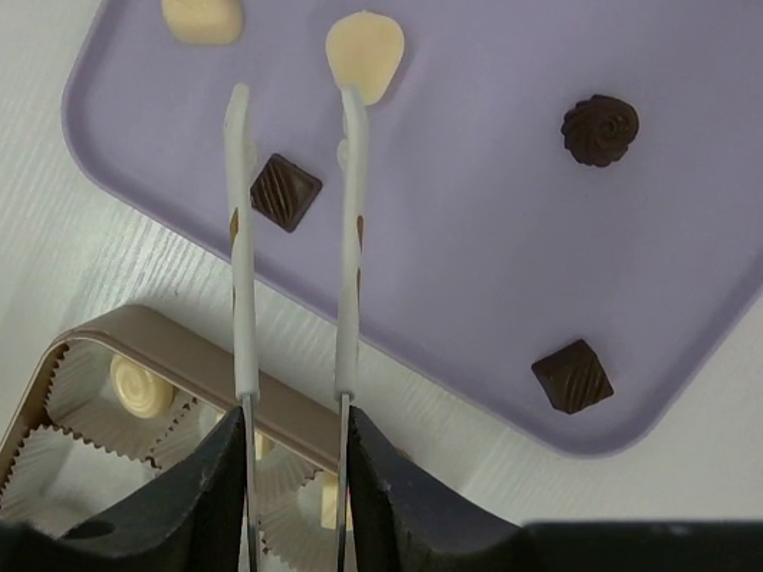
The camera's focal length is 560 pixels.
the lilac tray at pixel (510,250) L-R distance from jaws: Right by 10cm
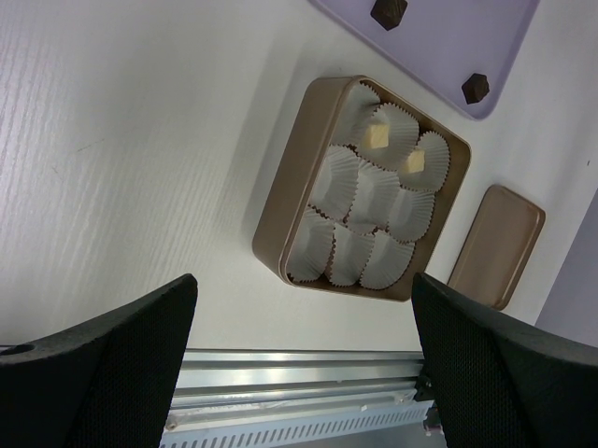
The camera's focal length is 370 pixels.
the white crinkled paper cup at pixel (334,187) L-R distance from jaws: Right by 3cm
